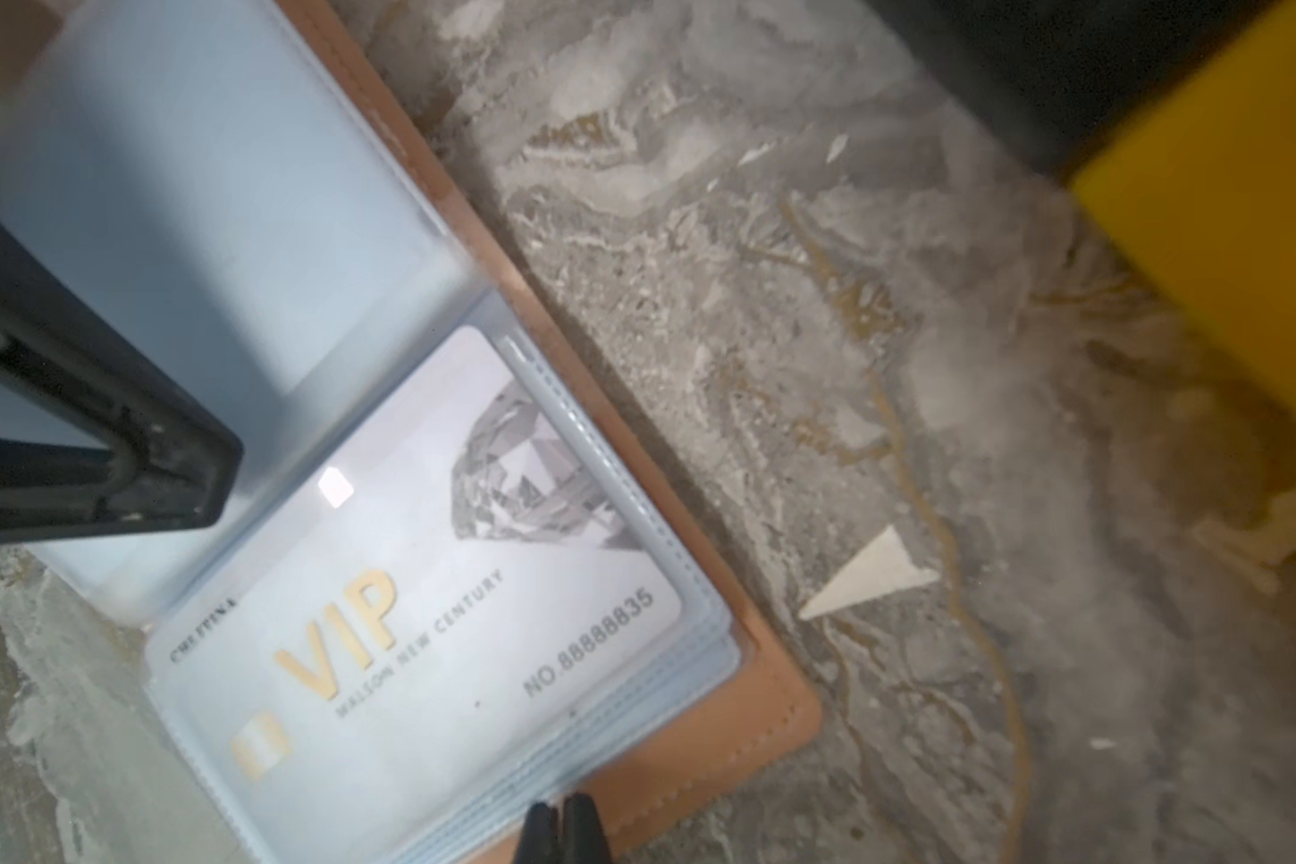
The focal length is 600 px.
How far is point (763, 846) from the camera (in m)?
0.100
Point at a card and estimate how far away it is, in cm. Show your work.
Pixel: (447, 595)
Opposite edges: (295, 494), (512, 766)
Span in the image = sqrt((512 - 295)**2 + (766 - 494)**2) = 348 px
True span ~ 5.7 cm
Depth = focal length * true span / span in the image = 600 * 5.7 / 348 = 9.8 cm
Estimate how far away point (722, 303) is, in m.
0.097
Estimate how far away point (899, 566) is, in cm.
9.2
